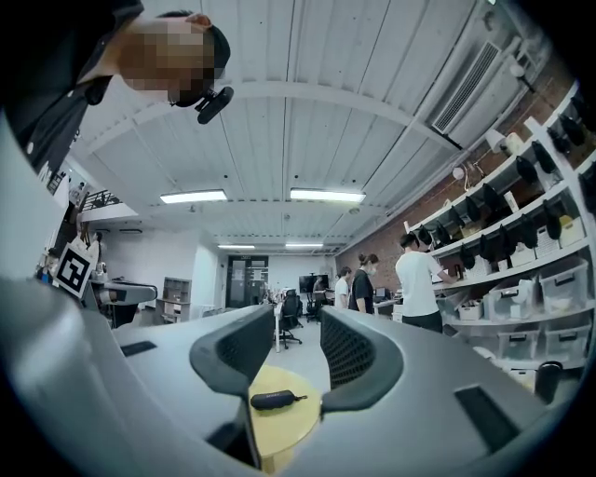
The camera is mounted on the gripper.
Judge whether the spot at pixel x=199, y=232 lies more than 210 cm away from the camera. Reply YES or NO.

YES

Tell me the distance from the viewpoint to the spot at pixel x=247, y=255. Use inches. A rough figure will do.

209 in

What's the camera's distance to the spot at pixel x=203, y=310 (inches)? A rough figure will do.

143 in

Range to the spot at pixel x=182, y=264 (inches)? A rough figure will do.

134 in

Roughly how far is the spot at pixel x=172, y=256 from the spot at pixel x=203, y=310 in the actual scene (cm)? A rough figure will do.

191 cm

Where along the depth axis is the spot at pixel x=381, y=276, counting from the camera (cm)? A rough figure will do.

331 cm

